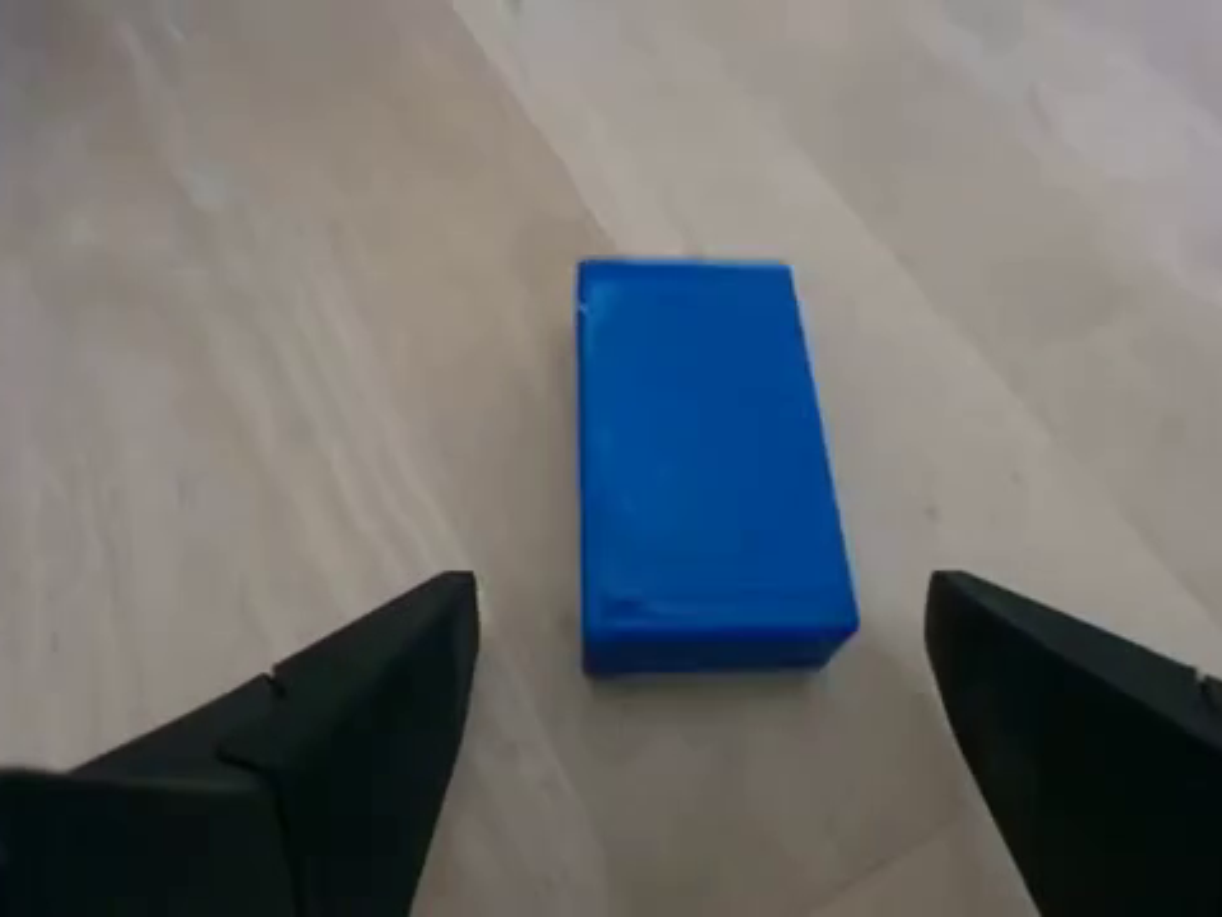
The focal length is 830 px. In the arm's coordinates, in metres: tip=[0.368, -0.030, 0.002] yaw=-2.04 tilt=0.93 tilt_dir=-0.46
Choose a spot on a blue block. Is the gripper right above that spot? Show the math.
Blue block: pixel (714, 559)
Where the gripper would land: (700, 603)
Gap right in the picture ≈ 0.002 m
Gap up in the picture ≈ 0.003 m
Picture right, in the arm's axes = (cos(yaw), sin(yaw)) = (cos(-2.04), sin(-2.04)) = (-0.452, -0.892)
Picture up, in the arm's axes = (-sin(yaw), cos(yaw)) = (0.892, -0.452)
Move = gap right × picture right + gap up × picture up = 0.002 × (-0.452, -0.892) + 0.003 × (0.892, -0.452) = (0.002, -0.003) m
Target = tip + move = (0.368, -0.030) + (0.002, -0.003) = (0.370, -0.033) m
Distance to move = √(0.002² + (-0.003)²) = 0.004 m
Lined up (within 0.02 m)? 0.004 < 0.02, so yes
